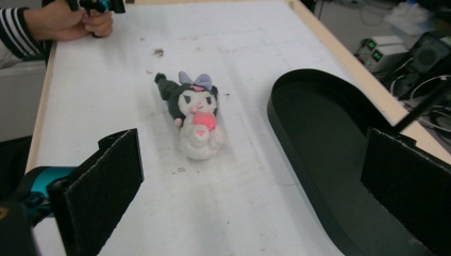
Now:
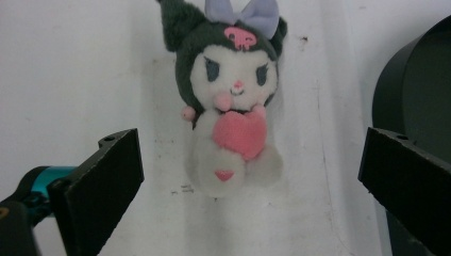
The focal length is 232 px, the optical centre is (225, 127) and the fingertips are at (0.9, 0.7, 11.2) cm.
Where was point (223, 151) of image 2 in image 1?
[198, 124]
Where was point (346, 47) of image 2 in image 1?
[248, 95]
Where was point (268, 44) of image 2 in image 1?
[209, 89]
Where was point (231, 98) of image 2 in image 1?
[197, 109]
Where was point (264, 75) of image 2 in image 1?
[210, 100]
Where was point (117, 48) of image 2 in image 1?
[130, 110]
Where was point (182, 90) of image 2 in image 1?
[174, 111]
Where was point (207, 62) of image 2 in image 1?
[185, 96]
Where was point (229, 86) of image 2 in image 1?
[196, 104]
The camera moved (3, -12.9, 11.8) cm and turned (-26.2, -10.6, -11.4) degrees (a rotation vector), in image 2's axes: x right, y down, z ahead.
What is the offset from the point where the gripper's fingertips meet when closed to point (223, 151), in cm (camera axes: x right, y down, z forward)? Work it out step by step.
Match in image 1: (198, 124)
Lens distortion: small
With the camera's turn undone = (198, 124) rotated by (26.2, 10.6, 11.4) degrees = (254, 8)
Disparity in y = 8 − 151 = -143 px
Pixels from centre = 8 − 127 = -119 px
Depth = (focal length × move down − pixels from centre × move ahead) ÷ disparity = (232 × (-12.9) − (-119) × 11.8) ÷ (-143) = (-2992.8 − (-1404.2)) ÷ (-143) = -1588.6 ÷ (-143) = 11.1 cm
Right of the camera = (x − centre x) × depth ÷ focal length = (223 − 225) × 11.1 ÷ 232 = -0.1 cm
Down from the camera = (y − centre y) × depth ÷ focal length = (151 − 127) × 11.1 ÷ 232 = 1.1 cm
From the fingertips = (right, down, depth) − fingertips = (-0.1, 1.1, 11.1) − (0.9, 0.7, 11.2) = (-1.0, 0.4, -0.1) cm
Is that point where the fingertips would close? yes
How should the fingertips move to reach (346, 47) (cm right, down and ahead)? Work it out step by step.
Match in image 1: (248, 95)
Lens distortion: small
With the camera's turn undone = (248, 95) rotated by (26.2, 10.6, 11.4) degrees = (322, -22)
Disparity in y = -22 − 47 = -69 px
Pixels from centre = -22 − 127 = -149 px
Depth = (focal length × move down − pixels from centre × move ahead) ÷ disparity = (232 × (-12.9) − (-149) × 11.8) ÷ (-69) = (-2992.8 − (-1758.2)) ÷ (-69) = -1234.6 ÷ (-69) = 17.9 cm
Right of the camera = (x − centre x) × depth ÷ focal length = (346 − 225) × 17.9 ÷ 232 = 9.3 cm
Down from the camera = (y − centre y) × depth ÷ focal length = (47 − 127) × 17.9 ÷ 232 = -6.2 cm
From the fingertips = (right, down, depth) − fingertips = (9.3, -6.2, 17.9) − (0.9, 0.7, 11.2) = (8.4, -6.9, 6.7) cm
Is that point where the fingertips would close? no
